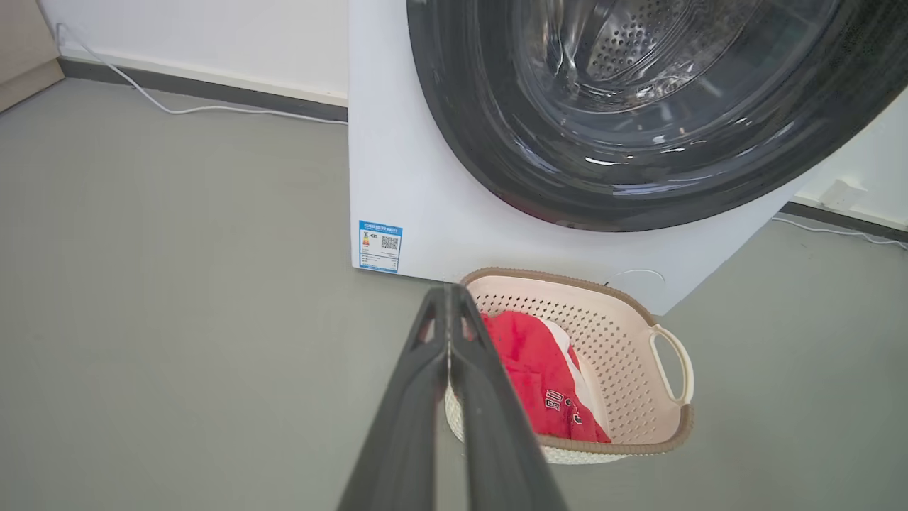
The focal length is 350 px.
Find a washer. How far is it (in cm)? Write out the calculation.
Location: (587, 133)
Edges: (350, 157), (825, 157)
Size in the image = 825 - 350 = 475 px
Real size ≈ 53.9 cm
Distance = focal length · real size / size in the image = 350 · 53.9 / 475 = 39.7 cm
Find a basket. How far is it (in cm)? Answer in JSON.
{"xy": [613, 328], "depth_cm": 52.7}
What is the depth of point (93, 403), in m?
0.410
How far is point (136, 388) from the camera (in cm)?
43.2
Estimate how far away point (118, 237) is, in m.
0.582
